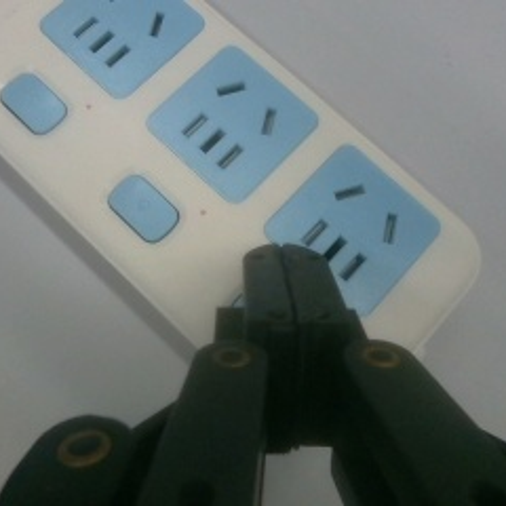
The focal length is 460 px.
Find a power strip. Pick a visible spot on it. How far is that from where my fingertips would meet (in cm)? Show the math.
Where the fingertips would meet: at (275, 279), depth ≈ 11.2 cm
Power strip: at (188, 154), depth ≈ 11.9 cm
Forward = object depth - fingertip depth = 11.9 - 11.2 = 0.7 cm
Right of the fingertips ≈ -2.2 cm
Down from the fingertips ≈ -3.2 cm
Distance = √(forward² + right² + down²) = √(0.7² + (-2.2)² + (-3.2)²) = 3.9 cm
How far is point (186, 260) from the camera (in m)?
0.114
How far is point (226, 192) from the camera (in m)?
0.118
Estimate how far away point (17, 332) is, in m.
0.137
